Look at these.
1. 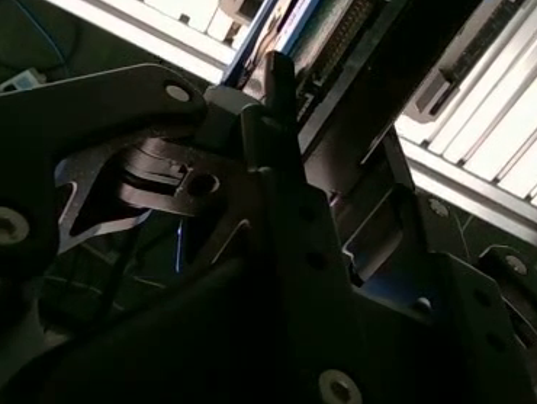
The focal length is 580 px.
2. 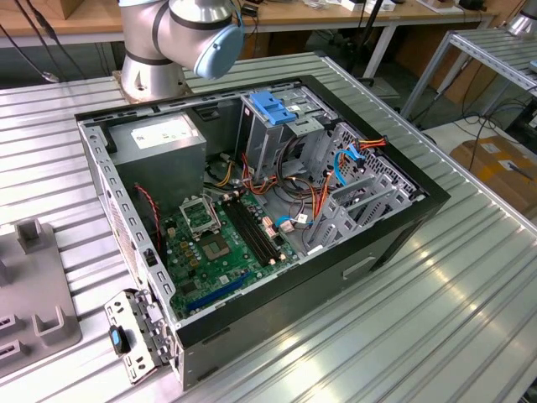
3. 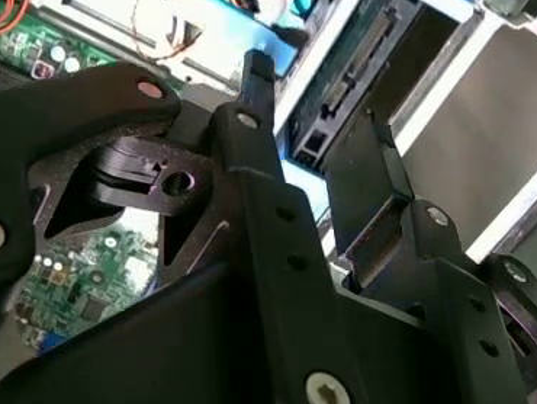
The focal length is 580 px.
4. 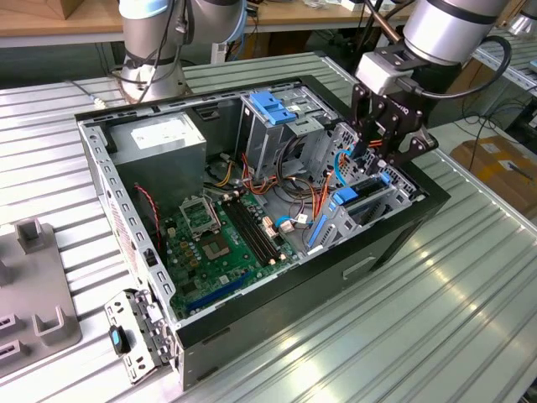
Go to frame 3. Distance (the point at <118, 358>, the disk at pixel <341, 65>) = 13.2 centimetres
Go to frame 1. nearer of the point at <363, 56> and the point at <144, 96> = the point at <144, 96>
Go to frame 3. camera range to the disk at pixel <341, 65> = 17.7 centimetres
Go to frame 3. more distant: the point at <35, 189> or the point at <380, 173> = the point at <380, 173>
